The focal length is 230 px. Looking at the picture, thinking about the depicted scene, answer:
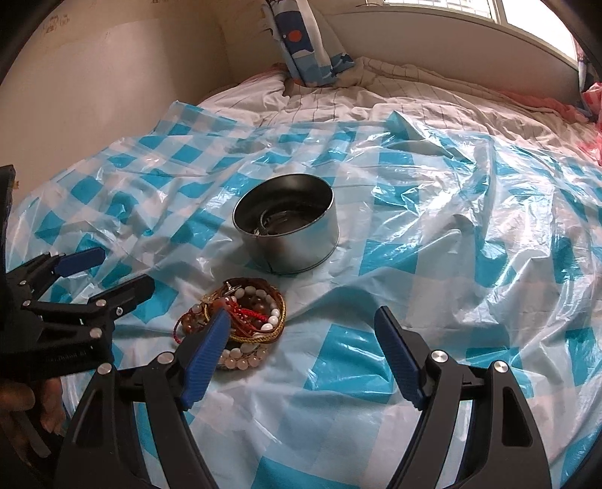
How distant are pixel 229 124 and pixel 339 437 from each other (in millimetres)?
665

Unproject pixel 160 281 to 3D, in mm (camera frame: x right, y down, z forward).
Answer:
(-161, 33, 226)

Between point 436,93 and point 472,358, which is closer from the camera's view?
point 472,358

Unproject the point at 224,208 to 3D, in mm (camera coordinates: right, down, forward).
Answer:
(-100, -57, 283)

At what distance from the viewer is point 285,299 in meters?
0.193

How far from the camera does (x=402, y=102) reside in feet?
1.726

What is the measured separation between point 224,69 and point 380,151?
1.080 m

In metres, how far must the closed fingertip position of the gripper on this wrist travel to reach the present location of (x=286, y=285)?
0.077

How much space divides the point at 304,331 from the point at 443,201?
215 mm

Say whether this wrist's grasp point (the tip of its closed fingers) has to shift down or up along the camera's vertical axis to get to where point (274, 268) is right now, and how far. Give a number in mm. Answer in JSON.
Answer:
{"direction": "up", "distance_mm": 22}

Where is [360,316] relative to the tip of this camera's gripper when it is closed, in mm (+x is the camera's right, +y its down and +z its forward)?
(42, 11, 34)

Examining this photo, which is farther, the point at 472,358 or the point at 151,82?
the point at 151,82

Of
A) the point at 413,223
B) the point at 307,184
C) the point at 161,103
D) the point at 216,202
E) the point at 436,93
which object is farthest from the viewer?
the point at 161,103

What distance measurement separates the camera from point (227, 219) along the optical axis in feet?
0.885

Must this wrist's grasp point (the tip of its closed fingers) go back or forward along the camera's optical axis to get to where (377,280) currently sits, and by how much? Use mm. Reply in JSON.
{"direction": "forward", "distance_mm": 37}

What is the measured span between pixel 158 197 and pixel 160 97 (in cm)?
65.4

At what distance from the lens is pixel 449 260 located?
16.3 centimetres

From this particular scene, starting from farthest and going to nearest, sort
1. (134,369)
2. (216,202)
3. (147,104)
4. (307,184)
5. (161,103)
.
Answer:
(161,103), (147,104), (216,202), (307,184), (134,369)

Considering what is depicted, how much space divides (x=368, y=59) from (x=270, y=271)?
1.011 m

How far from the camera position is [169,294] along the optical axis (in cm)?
21.4

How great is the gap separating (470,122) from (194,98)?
41.27 inches

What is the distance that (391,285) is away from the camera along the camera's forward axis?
0.164 meters

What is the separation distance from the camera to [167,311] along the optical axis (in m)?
0.199

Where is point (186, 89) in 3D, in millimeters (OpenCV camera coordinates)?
(-502, -708, 727)

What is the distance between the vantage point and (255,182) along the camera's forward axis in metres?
0.335

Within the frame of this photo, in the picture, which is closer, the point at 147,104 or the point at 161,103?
the point at 147,104

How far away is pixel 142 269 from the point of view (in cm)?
24.2
